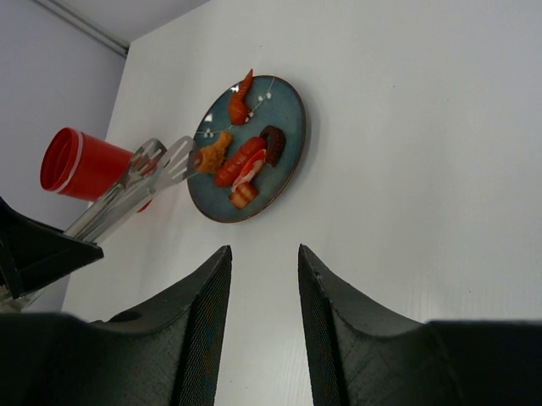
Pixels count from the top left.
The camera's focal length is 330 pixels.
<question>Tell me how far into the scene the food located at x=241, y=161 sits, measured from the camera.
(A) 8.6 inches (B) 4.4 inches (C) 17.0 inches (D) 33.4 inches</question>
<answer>C</answer>
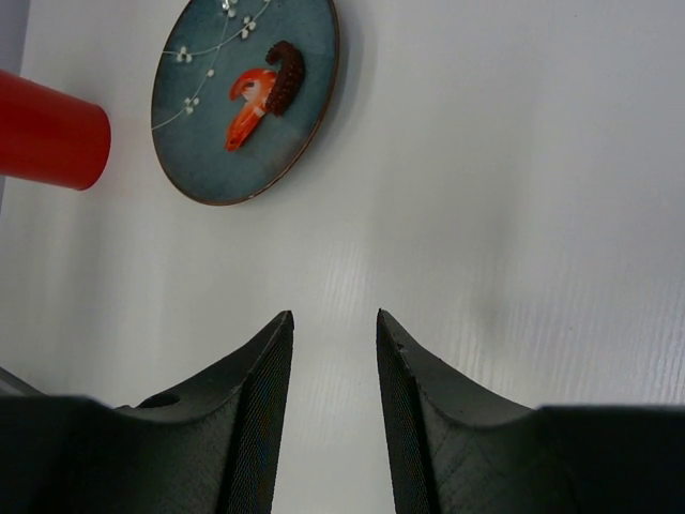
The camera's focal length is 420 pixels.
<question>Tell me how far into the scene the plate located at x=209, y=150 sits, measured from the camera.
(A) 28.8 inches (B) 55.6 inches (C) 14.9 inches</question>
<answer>C</answer>
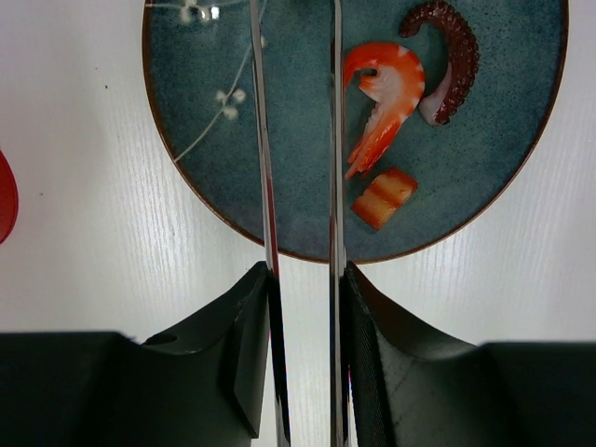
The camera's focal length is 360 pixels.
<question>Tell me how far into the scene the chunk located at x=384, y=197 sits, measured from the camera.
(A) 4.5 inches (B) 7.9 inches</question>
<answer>B</answer>
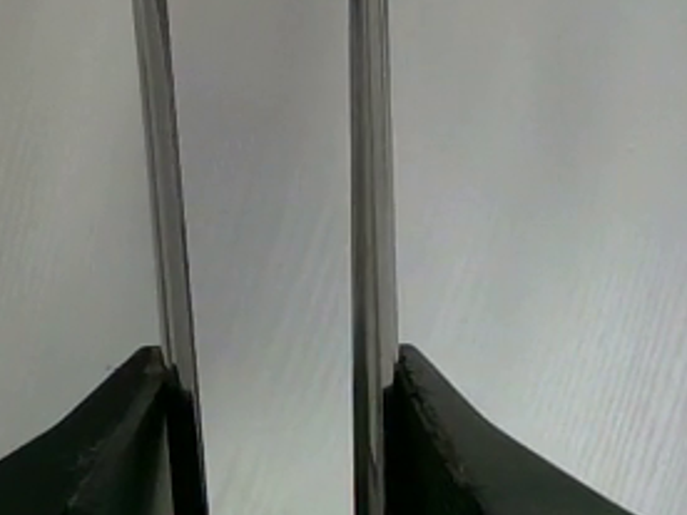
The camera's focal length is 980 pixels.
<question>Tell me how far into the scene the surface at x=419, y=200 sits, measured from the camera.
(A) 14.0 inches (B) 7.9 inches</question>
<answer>A</answer>
